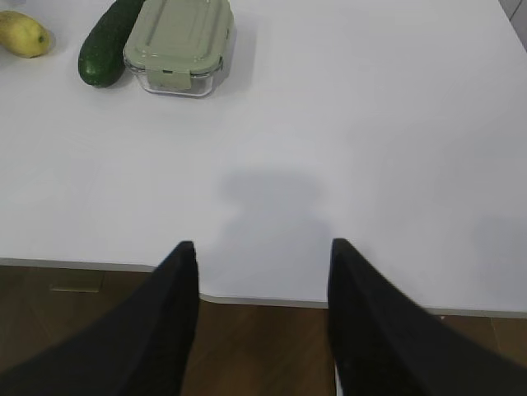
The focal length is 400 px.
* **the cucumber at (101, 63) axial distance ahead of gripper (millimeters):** 360
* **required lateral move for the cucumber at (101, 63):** left
